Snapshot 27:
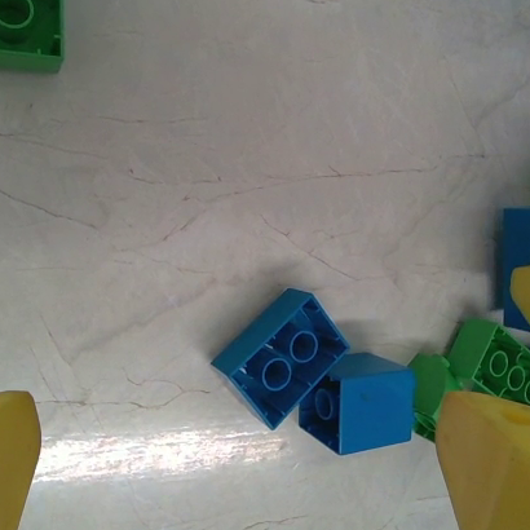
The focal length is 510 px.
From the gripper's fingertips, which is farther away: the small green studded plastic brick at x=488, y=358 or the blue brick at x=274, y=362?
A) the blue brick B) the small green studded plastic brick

B)

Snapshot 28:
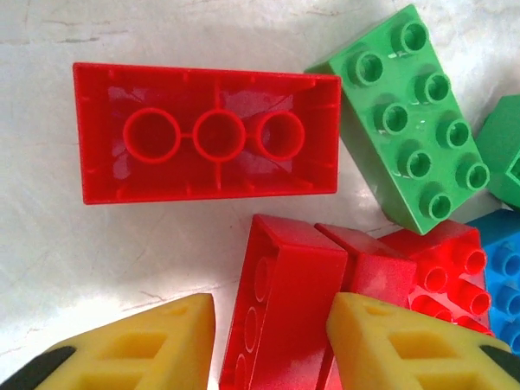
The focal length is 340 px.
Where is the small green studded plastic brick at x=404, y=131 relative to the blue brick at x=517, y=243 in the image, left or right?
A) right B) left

B)

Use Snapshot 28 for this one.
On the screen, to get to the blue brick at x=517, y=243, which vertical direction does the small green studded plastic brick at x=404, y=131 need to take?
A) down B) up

A)

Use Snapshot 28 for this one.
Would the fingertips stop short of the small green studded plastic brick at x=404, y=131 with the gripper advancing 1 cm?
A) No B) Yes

B)

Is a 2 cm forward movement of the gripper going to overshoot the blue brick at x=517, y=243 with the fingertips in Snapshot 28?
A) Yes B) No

B)

